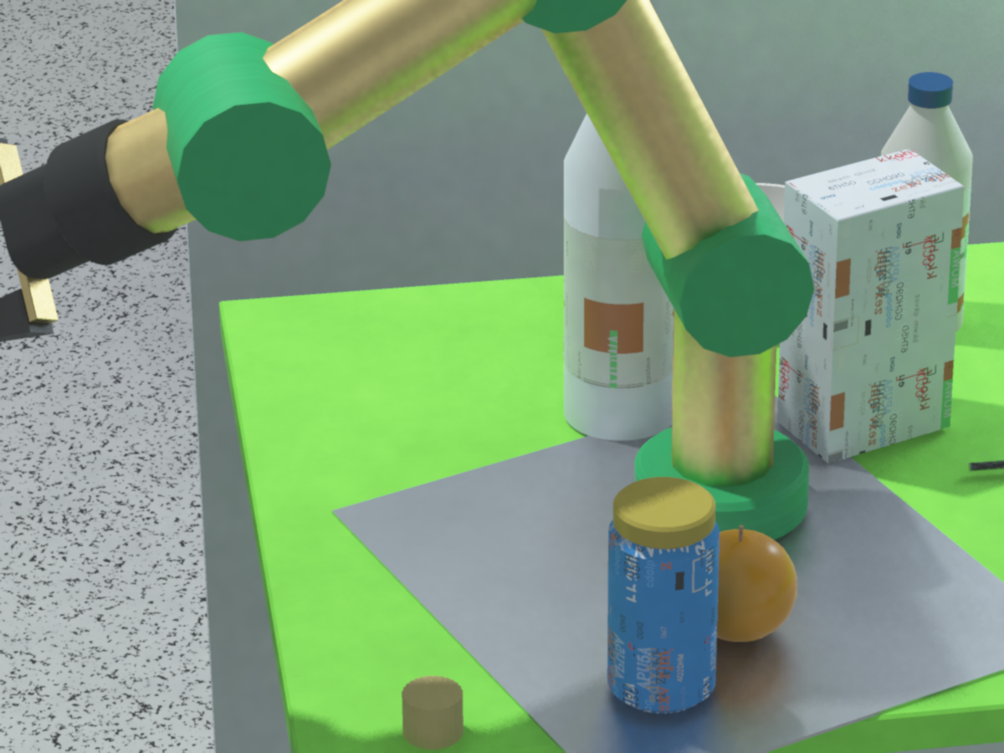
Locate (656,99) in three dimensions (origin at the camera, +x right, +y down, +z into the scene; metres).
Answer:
(0.091, -0.164, 2.291)

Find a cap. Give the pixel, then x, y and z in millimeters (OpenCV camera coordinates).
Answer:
(432, 712), at (-40, 195, 2245)

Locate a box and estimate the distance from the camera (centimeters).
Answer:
(873,304), 248.4 centimeters

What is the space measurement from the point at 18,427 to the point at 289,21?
1.394 m

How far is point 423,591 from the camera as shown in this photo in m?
2.399

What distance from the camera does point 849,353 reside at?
249.3 cm

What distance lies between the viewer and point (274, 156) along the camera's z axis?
2110 millimetres

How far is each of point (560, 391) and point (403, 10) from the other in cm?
50.3

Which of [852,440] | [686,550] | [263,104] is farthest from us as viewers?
[852,440]

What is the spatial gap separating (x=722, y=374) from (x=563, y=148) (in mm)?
563

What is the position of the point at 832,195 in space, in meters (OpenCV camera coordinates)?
(0.211, -0.115, 2.467)

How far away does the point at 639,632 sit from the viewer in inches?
88.68

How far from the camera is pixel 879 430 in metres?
2.537

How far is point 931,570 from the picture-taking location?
2.417 metres

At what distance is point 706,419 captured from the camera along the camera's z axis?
241.6cm

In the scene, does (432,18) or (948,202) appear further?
(948,202)

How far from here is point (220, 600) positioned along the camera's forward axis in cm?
308.3

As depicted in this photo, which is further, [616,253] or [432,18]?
[616,253]

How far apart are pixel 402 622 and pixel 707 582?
8.81 inches
